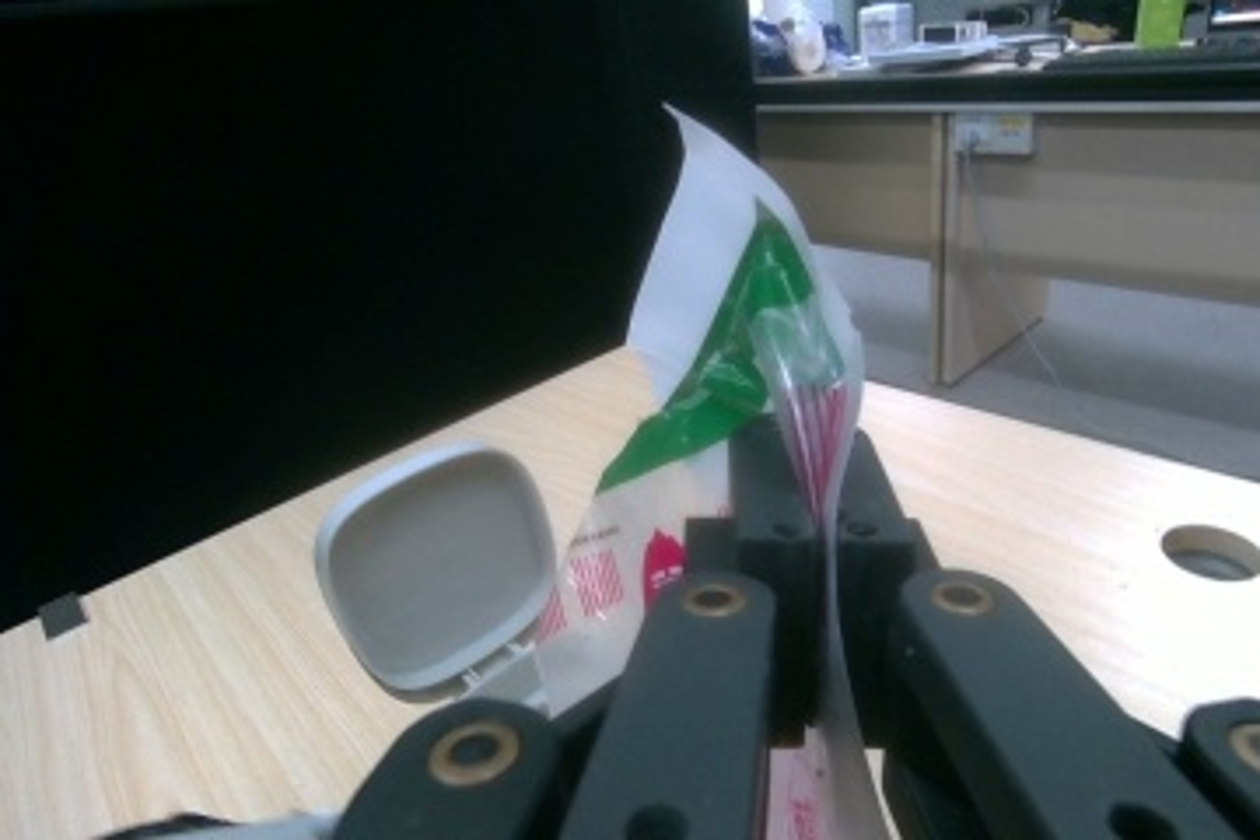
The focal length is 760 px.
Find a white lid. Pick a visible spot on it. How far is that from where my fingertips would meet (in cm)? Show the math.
Where the fingertips would meet: at (780, 464), depth ≈ 11.2 cm
White lid: at (435, 554), depth ≈ 24.9 cm
Forward = object depth − fingertip depth = 24.9 − 11.2 = 13.7 cm
Right of the fingertips ≈ -10.2 cm
Down from the fingertips ≈ 3.8 cm
Straight-line distance = √(forward² + right² + down²) = √(13.7² + (-10.2)² + 3.8²) = 17.5 cm
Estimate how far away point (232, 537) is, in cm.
55.1
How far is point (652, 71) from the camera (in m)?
1.220
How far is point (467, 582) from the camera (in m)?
0.261
